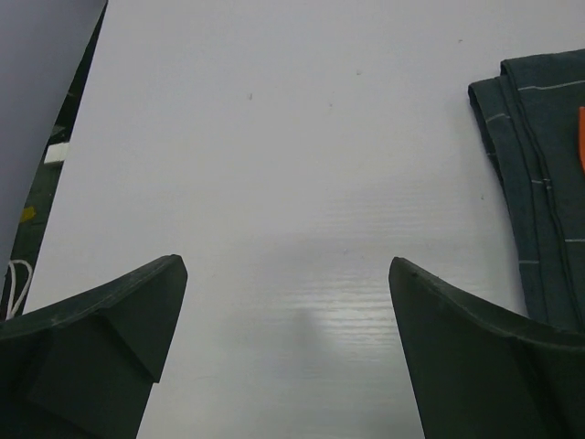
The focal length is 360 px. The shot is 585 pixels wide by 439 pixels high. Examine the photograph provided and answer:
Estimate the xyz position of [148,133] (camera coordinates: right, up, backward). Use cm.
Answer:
(-13.5, 8.1, -32.5)

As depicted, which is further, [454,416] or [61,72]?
[61,72]

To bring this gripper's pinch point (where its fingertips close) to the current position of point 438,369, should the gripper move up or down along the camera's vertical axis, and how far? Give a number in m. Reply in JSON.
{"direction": "down", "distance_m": 0.023}

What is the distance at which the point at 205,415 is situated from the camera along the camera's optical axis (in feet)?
0.730

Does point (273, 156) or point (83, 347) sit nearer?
point (83, 347)

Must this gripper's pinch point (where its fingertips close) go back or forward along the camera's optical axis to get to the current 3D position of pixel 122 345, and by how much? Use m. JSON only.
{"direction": "back", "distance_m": 0.052}

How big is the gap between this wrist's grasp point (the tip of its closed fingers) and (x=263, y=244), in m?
0.103

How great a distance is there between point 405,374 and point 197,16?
1.225 ft

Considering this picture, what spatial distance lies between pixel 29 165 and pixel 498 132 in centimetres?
47.1

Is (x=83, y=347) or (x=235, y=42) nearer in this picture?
(x=83, y=347)

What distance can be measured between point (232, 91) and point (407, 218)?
0.187 metres

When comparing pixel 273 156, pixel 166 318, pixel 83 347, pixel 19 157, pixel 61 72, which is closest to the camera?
pixel 83 347

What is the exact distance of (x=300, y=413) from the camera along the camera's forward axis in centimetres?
20.6

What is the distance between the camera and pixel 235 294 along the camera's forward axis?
0.245 m

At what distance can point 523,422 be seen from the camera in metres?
0.063

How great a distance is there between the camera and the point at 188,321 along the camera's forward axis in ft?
0.814

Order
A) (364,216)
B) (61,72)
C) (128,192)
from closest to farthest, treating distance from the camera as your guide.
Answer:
(364,216) < (128,192) < (61,72)

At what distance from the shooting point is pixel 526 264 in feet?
0.616

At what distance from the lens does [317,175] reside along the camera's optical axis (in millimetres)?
257

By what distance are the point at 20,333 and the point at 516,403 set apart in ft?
0.301

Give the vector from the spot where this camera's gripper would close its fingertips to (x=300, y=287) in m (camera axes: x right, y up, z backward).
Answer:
(0.007, -0.026, -0.083)

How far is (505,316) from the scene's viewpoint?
8.4 centimetres

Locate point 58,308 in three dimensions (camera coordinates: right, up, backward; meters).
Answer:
(-0.060, -0.021, -0.088)

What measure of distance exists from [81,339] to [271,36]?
0.310 m

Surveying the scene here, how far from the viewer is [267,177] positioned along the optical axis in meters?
0.270

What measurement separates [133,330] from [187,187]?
19.9 centimetres

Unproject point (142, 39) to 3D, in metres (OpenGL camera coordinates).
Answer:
(-0.164, 0.195, -0.377)
